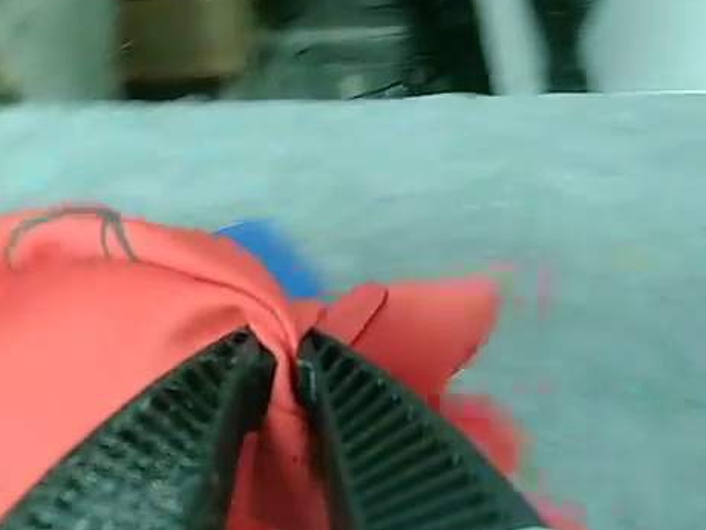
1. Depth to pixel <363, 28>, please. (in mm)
About 1165 mm.
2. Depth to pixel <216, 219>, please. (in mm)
About 387 mm.
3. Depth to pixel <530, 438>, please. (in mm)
About 334 mm.
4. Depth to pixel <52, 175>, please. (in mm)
About 410 mm.
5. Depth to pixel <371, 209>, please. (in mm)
About 388 mm.
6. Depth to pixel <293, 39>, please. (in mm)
About 1172 mm.
